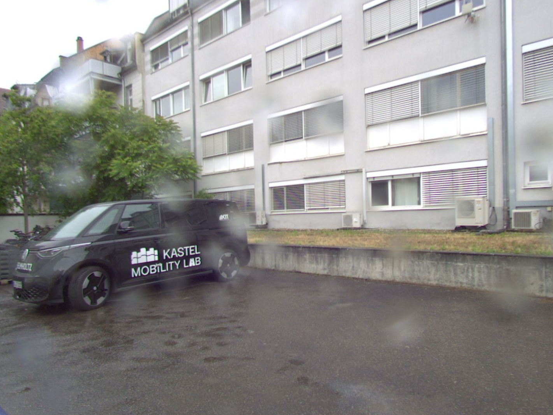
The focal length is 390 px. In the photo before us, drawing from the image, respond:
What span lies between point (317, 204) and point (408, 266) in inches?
344

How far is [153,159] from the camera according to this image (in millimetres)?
17715

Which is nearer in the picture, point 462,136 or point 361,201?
point 462,136

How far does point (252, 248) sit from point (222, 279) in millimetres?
2062

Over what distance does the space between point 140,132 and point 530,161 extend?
16.7 m

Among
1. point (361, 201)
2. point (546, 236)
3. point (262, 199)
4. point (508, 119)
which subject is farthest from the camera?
point (262, 199)

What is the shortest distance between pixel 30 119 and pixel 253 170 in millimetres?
9477

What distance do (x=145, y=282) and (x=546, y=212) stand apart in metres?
10.5

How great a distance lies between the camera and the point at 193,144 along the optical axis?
22.3 metres

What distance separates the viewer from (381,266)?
798cm

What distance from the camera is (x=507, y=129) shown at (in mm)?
11054

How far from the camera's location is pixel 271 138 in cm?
1820

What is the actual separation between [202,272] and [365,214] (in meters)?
7.86

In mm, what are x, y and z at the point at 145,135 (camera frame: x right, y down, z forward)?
(-6359, -3408, 19464)

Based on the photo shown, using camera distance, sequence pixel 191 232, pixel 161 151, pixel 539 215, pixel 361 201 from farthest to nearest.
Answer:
1. pixel 161 151
2. pixel 361 201
3. pixel 539 215
4. pixel 191 232

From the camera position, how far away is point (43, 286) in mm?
6349

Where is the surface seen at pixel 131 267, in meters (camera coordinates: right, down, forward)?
(-2.67, 1.09, 7.35)

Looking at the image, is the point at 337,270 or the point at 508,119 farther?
the point at 508,119

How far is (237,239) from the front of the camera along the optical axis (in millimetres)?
9189

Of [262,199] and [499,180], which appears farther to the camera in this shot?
[262,199]

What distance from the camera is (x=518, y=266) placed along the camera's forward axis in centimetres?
621

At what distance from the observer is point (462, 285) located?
22.3 feet

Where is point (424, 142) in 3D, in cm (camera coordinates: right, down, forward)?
(498, -213, 1286)
